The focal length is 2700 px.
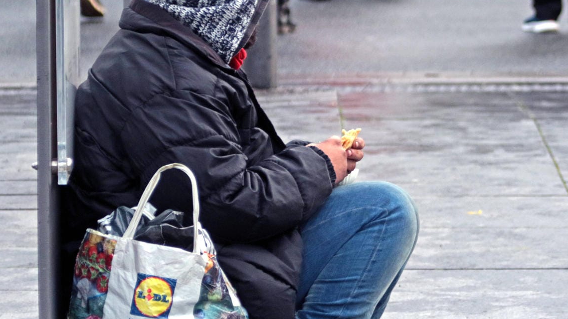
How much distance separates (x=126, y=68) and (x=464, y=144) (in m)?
6.12

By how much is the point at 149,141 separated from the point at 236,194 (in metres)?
0.20

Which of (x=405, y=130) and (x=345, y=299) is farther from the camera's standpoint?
(x=405, y=130)

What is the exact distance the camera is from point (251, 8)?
544 cm

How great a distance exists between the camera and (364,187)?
578 cm

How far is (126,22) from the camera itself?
540 centimetres

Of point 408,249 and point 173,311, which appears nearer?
point 173,311

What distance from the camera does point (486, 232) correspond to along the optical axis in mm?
8902

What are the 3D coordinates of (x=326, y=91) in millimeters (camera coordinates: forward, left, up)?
(13265, -209, 332)

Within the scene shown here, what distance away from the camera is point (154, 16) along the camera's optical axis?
534 cm

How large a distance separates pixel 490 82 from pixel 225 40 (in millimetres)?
8463

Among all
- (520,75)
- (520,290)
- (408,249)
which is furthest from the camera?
(520,75)

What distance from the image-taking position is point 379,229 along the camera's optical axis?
18.6 ft

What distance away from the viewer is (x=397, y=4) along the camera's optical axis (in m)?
18.5

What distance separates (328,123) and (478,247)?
127 inches

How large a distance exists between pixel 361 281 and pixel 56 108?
3.17ft

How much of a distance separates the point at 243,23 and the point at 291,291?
55 centimetres

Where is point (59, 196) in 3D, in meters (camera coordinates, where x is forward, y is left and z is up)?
(5.32, 0.44, -0.07)

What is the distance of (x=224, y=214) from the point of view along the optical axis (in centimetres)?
516

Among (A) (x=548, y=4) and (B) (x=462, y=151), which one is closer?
(B) (x=462, y=151)

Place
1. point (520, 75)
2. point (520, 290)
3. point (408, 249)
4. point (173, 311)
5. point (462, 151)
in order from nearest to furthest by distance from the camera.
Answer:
point (173, 311), point (408, 249), point (520, 290), point (462, 151), point (520, 75)

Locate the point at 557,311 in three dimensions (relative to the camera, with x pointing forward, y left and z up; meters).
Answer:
(7.43, -0.75, -0.42)

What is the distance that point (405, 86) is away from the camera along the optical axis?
13.5 metres
